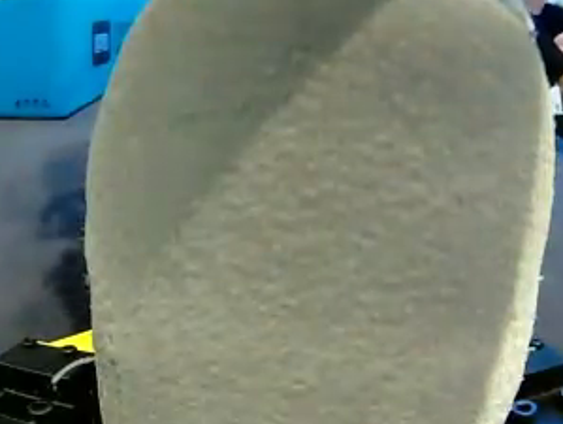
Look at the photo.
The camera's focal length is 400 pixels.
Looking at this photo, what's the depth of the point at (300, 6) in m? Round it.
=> 0.04
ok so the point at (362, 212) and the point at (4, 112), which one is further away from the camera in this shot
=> point at (4, 112)
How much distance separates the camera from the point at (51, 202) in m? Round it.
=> 0.23
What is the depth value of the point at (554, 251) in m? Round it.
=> 0.21
